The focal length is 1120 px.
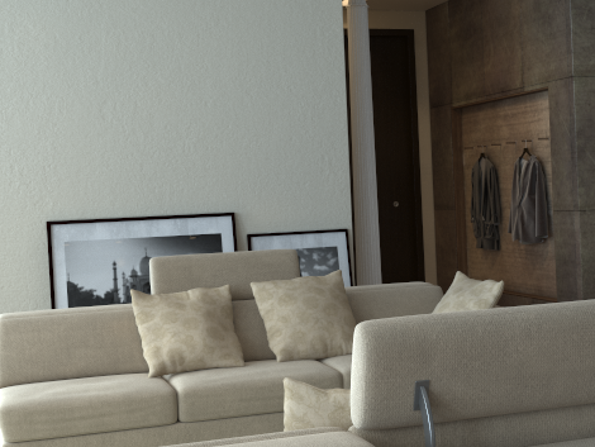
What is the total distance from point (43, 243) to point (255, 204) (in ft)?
4.47

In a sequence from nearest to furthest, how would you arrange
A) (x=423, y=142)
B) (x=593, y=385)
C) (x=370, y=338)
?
(x=370, y=338) < (x=593, y=385) < (x=423, y=142)

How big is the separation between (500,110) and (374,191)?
2.02m

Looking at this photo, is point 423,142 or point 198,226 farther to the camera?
point 423,142

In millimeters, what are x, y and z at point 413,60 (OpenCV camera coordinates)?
(1138, -1608, 10973)

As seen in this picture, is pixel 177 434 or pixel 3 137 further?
pixel 3 137

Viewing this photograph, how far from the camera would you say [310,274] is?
7.64m

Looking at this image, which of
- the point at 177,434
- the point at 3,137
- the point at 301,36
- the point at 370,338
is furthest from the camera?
the point at 301,36

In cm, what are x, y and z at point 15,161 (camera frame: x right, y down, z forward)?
(-173, -39, 722)

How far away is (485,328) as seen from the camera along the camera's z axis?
2633mm

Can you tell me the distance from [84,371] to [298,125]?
8.69ft

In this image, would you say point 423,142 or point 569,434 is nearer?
point 569,434

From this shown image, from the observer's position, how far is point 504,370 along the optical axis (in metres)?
2.66

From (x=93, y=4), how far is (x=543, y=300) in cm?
414

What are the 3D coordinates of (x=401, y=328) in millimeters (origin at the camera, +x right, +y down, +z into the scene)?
(241, 243, 2586)

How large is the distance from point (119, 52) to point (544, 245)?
377 centimetres

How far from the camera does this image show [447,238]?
10761 millimetres

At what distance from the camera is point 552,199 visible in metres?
8.84

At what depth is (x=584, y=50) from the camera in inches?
324

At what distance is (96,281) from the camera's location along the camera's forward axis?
7272mm

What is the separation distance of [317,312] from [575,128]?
3.28m

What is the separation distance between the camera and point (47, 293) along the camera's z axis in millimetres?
7281

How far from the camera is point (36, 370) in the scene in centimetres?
562
